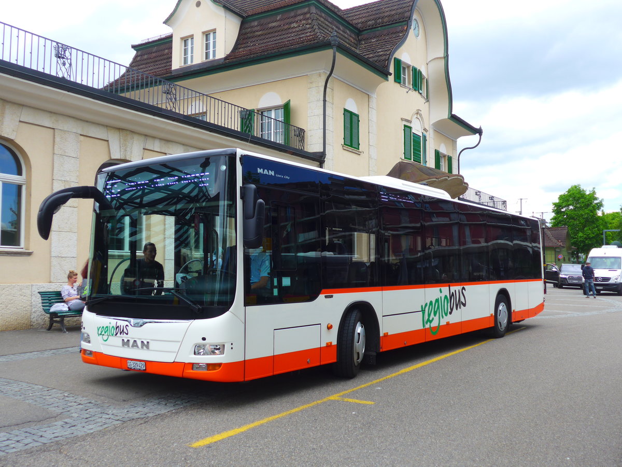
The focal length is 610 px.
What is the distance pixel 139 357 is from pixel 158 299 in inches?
26.2

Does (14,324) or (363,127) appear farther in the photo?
(363,127)

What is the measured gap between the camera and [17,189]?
12555 millimetres

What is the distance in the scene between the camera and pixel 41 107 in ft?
41.4

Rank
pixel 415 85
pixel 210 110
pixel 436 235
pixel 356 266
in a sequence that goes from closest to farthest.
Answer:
1. pixel 356 266
2. pixel 436 235
3. pixel 210 110
4. pixel 415 85

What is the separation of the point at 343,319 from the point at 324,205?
4.99ft

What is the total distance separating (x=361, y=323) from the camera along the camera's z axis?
8.35m

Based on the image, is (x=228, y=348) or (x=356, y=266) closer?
(x=228, y=348)

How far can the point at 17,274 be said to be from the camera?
39.9 ft

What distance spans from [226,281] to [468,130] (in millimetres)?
29108

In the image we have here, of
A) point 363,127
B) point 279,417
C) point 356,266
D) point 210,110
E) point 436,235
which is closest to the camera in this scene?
point 279,417

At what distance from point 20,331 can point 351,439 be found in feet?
29.2

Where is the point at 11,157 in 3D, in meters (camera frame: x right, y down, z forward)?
(-6.12, -1.55, 12.47)

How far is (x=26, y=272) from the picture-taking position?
40.5ft

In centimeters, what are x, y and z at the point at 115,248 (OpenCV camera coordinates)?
(-227, 17, 707)

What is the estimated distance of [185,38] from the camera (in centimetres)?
2416

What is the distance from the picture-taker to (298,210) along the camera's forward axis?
23.9ft

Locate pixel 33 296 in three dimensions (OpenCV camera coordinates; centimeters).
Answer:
(-560, 126, 1230)

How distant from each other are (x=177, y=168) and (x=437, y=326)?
5586 mm

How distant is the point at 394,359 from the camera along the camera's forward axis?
32.7ft

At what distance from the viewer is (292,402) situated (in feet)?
22.1

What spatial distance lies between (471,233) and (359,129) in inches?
471
